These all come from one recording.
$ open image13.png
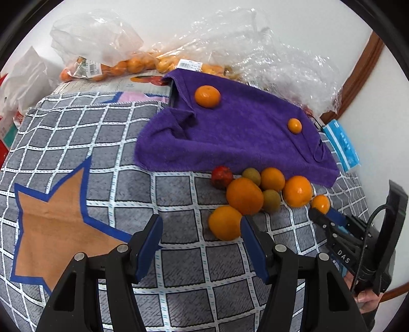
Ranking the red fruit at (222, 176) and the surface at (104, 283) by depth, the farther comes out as the red fruit at (222, 176).
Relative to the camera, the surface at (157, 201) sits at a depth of fifteen centimetres.
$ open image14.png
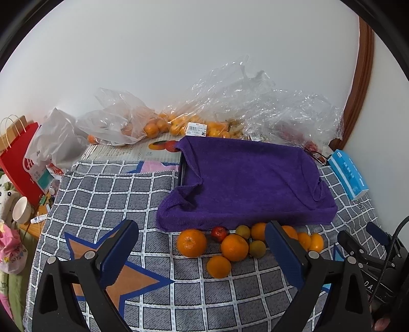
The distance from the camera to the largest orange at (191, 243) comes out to nineteen centimetres.
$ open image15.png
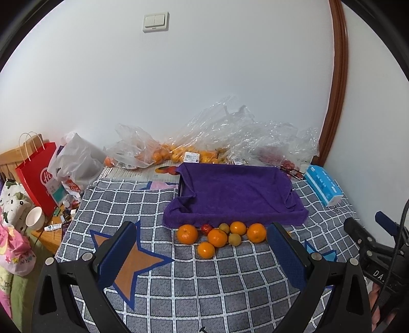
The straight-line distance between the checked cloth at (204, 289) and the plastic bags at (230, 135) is forty-six centimetres.
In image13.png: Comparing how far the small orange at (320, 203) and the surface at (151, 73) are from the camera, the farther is the surface at (151, 73).
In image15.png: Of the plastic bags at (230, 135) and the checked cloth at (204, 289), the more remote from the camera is the plastic bags.
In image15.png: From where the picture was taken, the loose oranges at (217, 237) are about twenty-eight centimetres away.
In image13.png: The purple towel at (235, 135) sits twenty-two centimetres from the camera.
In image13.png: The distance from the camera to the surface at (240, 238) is fifteen centimetres.
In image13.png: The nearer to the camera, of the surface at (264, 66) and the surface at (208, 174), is the surface at (208, 174).
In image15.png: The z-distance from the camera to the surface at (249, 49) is forty centimetres.
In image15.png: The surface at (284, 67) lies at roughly forty-three centimetres from the camera.
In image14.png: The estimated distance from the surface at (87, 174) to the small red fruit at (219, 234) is thirty centimetres.
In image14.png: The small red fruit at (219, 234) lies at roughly twenty-two centimetres from the camera.
